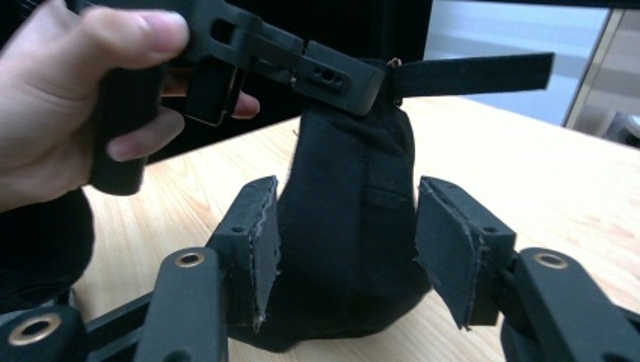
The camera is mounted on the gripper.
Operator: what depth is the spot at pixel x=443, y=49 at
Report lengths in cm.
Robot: 136.3 cm from the camera.
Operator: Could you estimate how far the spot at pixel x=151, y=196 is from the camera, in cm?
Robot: Maybe 37.0 cm.
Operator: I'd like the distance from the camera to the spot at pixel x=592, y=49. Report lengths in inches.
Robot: That's 42.3 in.
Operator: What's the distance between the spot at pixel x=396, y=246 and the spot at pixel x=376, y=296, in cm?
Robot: About 2.9 cm, straight-line.
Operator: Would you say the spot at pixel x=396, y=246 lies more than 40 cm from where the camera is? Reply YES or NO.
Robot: NO
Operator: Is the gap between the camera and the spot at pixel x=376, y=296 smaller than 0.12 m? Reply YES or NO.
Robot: NO
